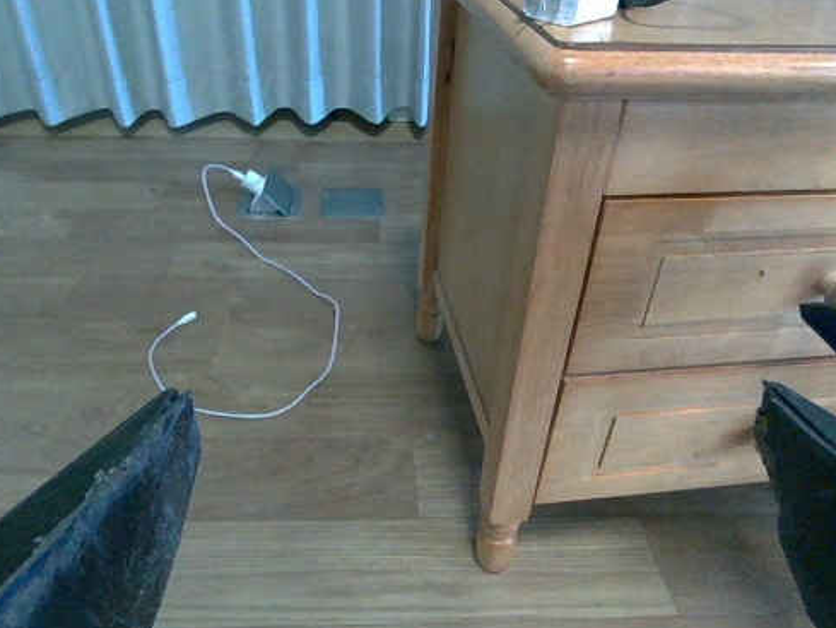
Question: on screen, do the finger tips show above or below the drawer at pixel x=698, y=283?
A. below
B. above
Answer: A. below

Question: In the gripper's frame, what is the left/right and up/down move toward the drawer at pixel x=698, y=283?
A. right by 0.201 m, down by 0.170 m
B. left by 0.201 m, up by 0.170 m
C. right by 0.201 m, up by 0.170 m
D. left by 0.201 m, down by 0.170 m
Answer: A. right by 0.201 m, down by 0.170 m

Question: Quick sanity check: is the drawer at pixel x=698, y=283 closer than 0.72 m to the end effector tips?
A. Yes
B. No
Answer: A. Yes

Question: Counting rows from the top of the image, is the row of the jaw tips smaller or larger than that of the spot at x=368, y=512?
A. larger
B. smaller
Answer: B. smaller

